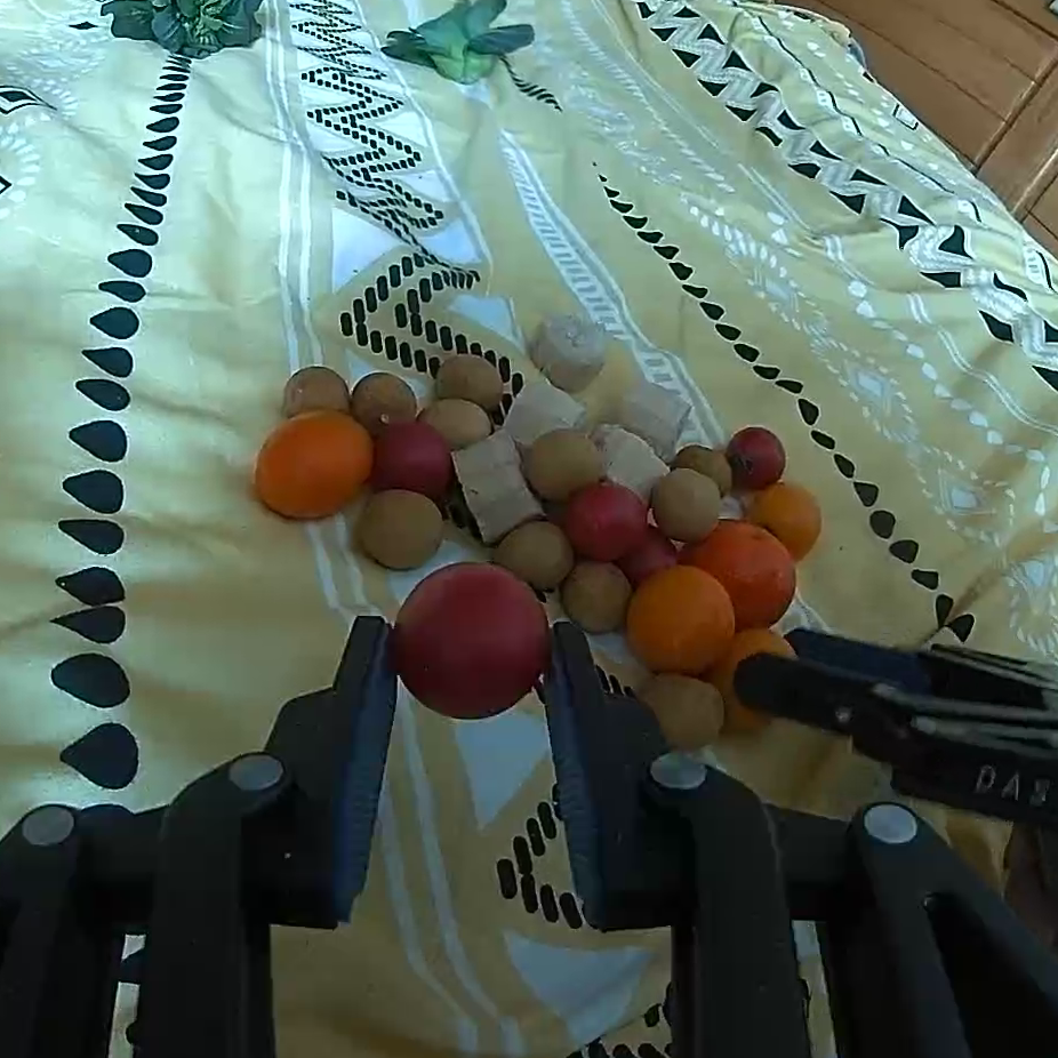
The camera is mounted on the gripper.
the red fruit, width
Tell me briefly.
Just about 2.5cm.

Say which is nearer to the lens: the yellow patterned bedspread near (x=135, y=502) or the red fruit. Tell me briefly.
The red fruit is the nearer one.

